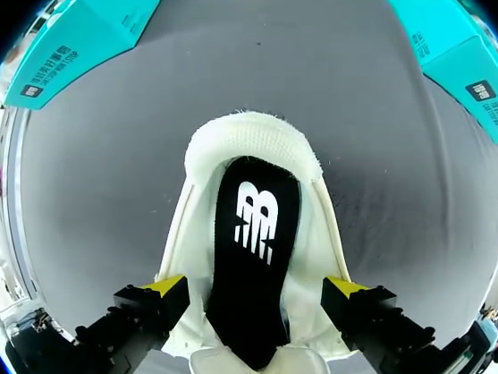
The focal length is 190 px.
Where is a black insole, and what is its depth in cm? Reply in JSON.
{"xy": [257, 216], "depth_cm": 12.8}
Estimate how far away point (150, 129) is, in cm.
16.0
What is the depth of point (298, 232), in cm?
12.6
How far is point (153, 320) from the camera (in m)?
0.060
